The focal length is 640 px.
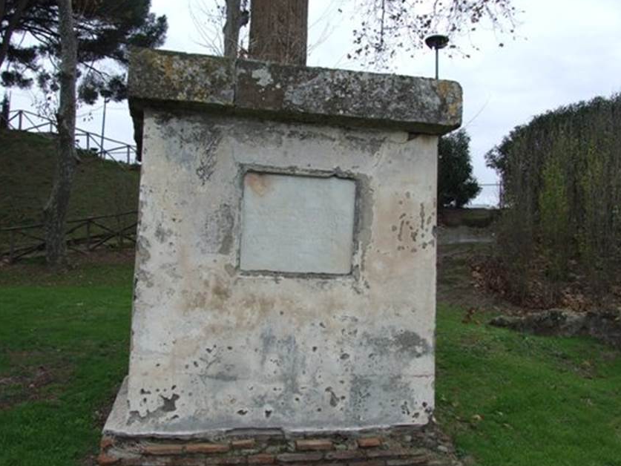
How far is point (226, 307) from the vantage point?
3.47 metres

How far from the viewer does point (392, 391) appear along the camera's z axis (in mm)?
3679

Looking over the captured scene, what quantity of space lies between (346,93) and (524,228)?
9190mm

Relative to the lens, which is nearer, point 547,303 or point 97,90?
point 547,303

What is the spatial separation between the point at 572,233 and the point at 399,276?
8.76 m

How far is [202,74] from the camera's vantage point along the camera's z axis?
334 cm

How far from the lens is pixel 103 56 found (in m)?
19.2

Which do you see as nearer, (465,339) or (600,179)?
(465,339)

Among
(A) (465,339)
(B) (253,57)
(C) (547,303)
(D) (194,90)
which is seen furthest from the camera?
(C) (547,303)

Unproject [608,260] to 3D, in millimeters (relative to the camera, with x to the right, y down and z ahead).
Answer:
(4748, 432, 10287)

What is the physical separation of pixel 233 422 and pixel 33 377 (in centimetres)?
292

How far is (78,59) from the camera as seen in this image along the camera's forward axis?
18.9 meters

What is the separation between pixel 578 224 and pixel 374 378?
8.98 meters

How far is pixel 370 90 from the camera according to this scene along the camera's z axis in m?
3.56

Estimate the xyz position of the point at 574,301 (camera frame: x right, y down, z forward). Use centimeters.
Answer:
(424, 110, 1034)

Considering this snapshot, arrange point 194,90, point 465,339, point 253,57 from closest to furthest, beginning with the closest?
point 194,90 → point 253,57 → point 465,339

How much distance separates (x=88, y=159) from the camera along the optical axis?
2448cm

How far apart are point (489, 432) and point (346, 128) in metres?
2.40

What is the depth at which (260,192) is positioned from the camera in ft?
11.6

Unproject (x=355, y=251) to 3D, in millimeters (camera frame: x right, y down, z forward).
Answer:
(253, 103, 3625)

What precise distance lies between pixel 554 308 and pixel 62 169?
1137cm

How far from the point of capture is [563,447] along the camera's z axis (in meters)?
4.35

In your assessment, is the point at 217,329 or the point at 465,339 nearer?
the point at 217,329
